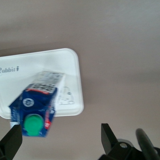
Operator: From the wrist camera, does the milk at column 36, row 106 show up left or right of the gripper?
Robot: Left, I think.
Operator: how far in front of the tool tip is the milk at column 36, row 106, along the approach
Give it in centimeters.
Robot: 8.0 cm.
